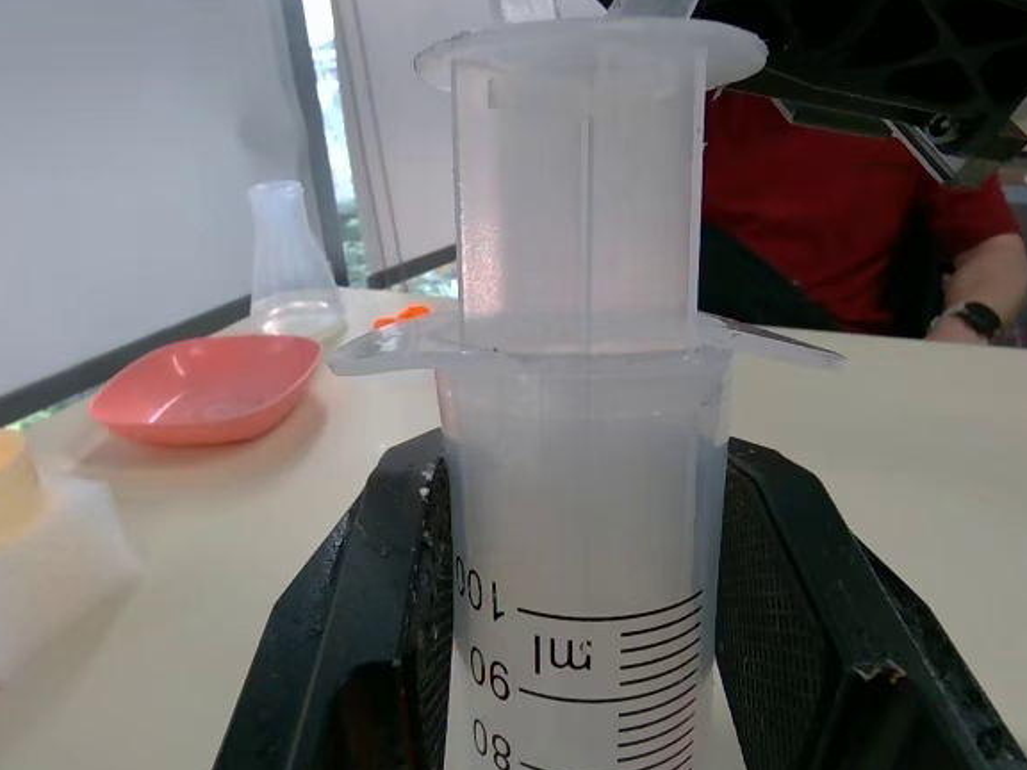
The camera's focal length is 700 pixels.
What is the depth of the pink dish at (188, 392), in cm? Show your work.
Actual size ≈ 14.6 cm
Opposite edges: (96, 398), (306, 385)
Apparent size = √((306 - 96)² + (398 - 385)²) = 210 px
Depth = focal length · actual size / apparent size = 700 · 14.6 / 210 = 48.7 cm
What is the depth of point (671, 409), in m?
0.073
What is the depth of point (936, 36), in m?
0.082
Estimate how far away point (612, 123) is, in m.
0.071
